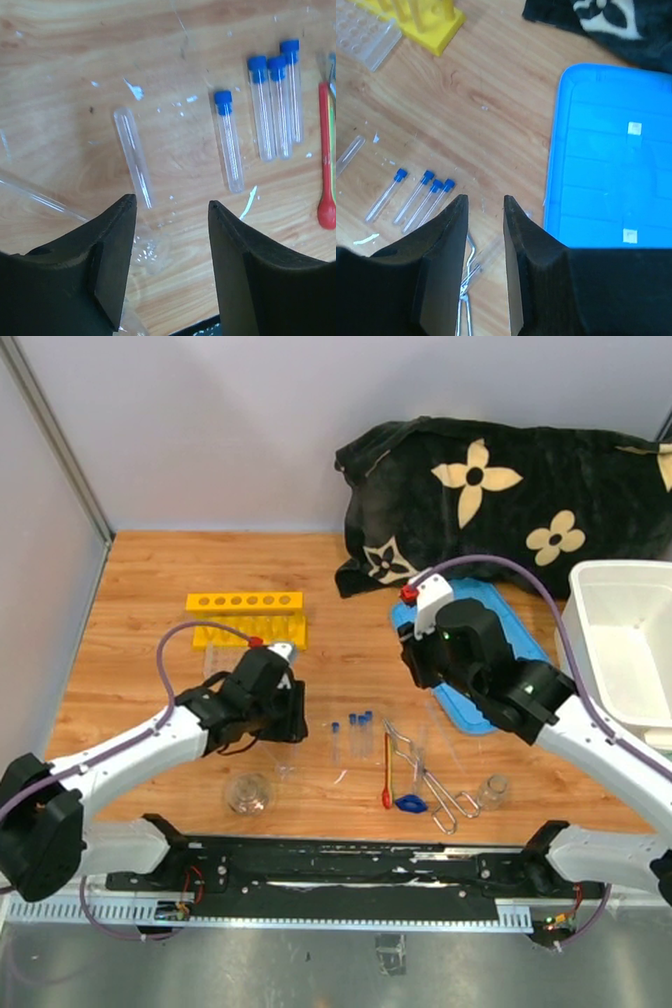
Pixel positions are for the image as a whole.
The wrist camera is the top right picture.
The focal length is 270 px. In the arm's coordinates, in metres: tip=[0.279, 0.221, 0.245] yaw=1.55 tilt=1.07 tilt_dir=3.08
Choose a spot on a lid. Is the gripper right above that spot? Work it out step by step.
Lid: at (632, 168)
Spot straight below the gripper: (479, 214)
Gap right in the picture: about 0.219 m
Gap up in the picture: about 0.068 m
Picture right, in the arm's axes = (cos(yaw), sin(yaw)) = (cos(1.55), sin(1.55)) = (0.021, 1.000)
Picture up, in the arm's axes = (-sin(yaw), cos(yaw)) = (-1.000, 0.021)
Move = gap right * picture right + gap up * picture up = 0.219 * (0.021, 1.000) + 0.068 * (-1.000, 0.021) = (-0.063, 0.220) m
Goal = tip + move = (0.279, 0.221) + (-0.063, 0.220) = (0.216, 0.441) m
Distance to move = sqrt((-0.063)^2 + 0.220^2) = 0.229 m
Lined up (within 0.02 m)? 0.229 >= 0.02, so no
